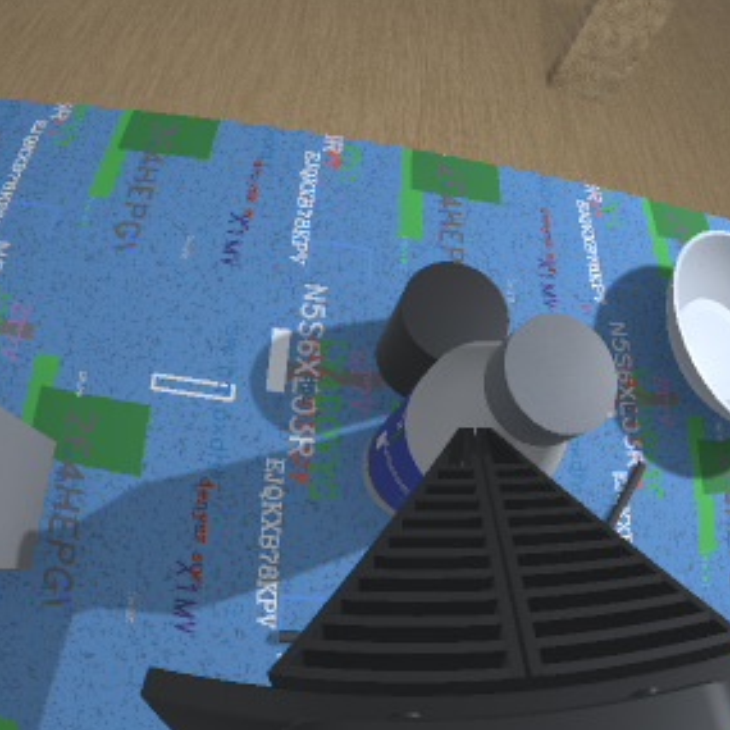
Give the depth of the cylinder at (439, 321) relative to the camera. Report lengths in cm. 21.6 centimeters.
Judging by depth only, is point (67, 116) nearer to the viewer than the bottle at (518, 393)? No.
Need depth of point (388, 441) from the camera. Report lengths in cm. 19.3 centimeters.
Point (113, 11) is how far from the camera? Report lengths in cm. 150.0 centimeters.
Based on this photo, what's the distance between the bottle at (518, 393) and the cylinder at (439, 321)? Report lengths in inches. 3.9 inches.
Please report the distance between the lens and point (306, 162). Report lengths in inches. 11.6 inches.
